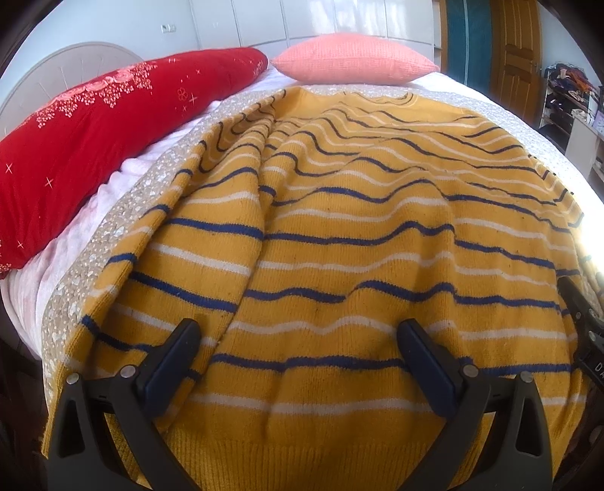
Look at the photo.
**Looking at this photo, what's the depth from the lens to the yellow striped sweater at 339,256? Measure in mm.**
125 millimeters

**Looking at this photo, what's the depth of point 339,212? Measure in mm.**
143 millimeters

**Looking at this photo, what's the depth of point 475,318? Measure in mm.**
90 millimeters

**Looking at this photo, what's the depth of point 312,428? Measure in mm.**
72 millimeters

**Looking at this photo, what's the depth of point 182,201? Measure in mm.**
136 millimeters

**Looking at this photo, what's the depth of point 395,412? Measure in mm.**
70 millimeters

